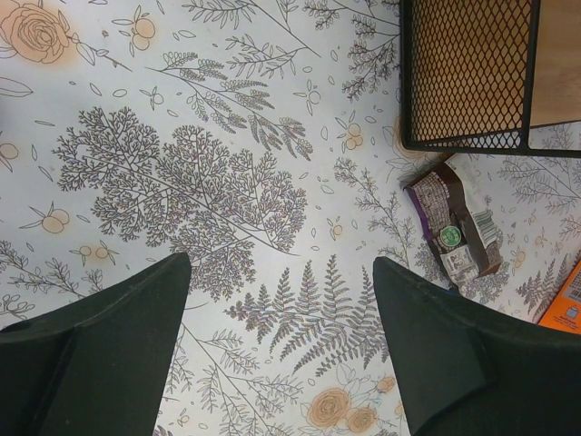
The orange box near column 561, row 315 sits 35.6cm from the camera.
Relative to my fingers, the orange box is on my right.
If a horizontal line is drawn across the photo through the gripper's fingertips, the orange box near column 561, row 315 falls below it.
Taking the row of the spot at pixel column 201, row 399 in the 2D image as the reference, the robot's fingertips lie above it.
